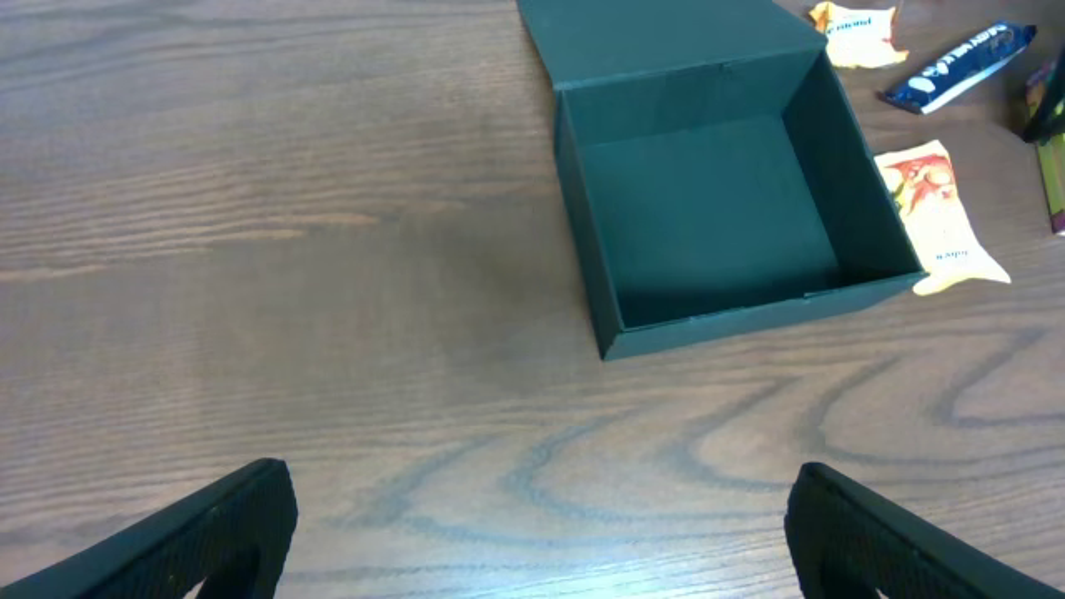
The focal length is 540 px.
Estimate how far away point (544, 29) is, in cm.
44.2
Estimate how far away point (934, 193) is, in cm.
40.4
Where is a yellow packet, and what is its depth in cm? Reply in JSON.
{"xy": [956, 258], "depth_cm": 38.7}
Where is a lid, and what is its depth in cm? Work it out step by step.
Position in the image: (604, 39)
Edges: (536, 44), (824, 44)
Apparent span = 824 - 536 = 288 px
Actual span ≈ 20.9 cm
Depth = focal length * actual span / apparent span = 540 * 20.9 / 288 = 39.2 cm
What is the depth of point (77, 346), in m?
0.403
